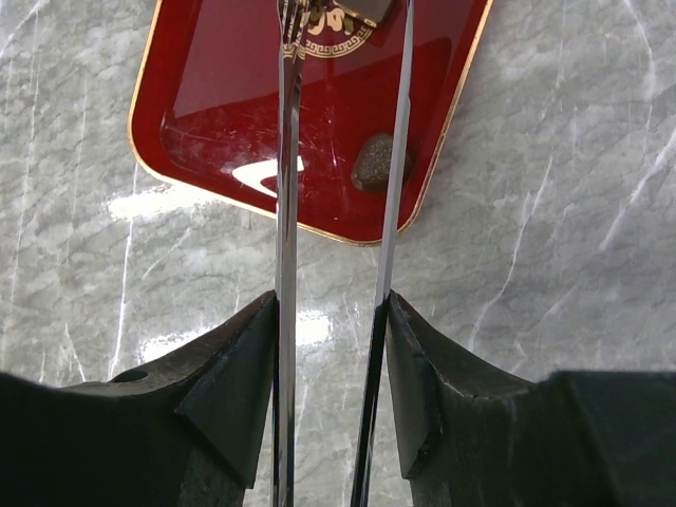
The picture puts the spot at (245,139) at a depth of 24 cm.
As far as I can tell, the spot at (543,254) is 23 cm from the camera.
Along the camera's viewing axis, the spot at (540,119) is 22 cm out.
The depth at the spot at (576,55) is 22 cm.
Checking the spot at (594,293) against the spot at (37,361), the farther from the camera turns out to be the spot at (37,361).
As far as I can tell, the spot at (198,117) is 24 cm from the camera.
